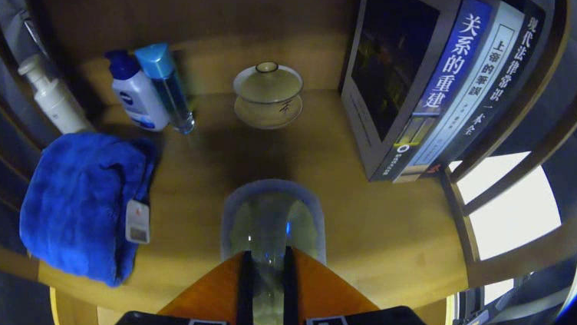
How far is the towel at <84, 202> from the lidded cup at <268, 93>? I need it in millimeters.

242 millimeters.

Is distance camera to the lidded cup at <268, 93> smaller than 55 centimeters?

Yes.

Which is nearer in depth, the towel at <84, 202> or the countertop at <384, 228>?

The towel.

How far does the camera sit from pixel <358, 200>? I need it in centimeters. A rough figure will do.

28 centimeters.

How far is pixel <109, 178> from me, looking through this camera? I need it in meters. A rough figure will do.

0.19 meters.

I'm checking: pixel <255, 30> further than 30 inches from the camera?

No.

